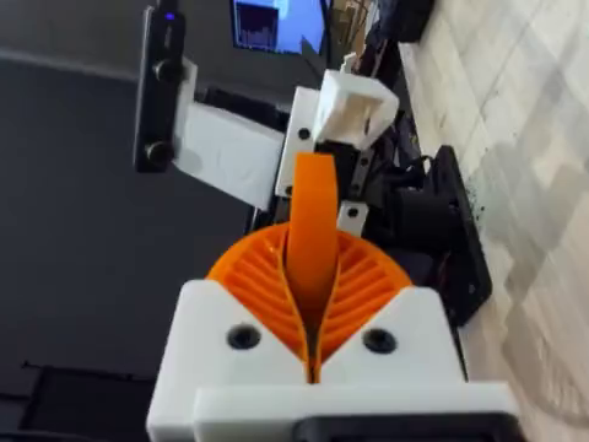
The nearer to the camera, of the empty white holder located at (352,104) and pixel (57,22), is the empty white holder located at (352,104).
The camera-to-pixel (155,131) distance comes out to 347 mm.
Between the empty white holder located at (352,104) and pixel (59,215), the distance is 2374 mm.
